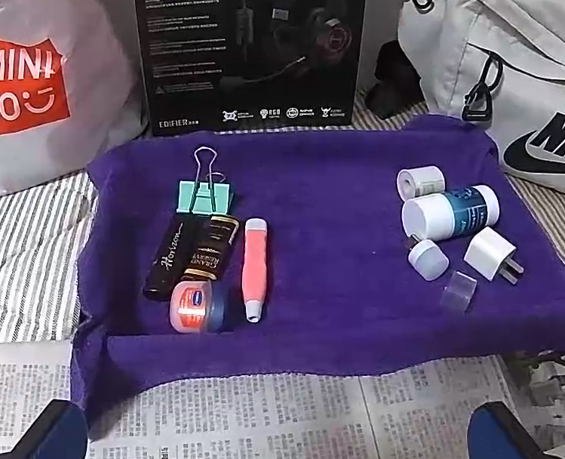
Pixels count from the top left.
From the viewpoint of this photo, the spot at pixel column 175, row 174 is 15 inches away.
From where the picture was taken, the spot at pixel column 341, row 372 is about 11 inches away.
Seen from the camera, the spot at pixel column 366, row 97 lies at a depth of 20 inches.
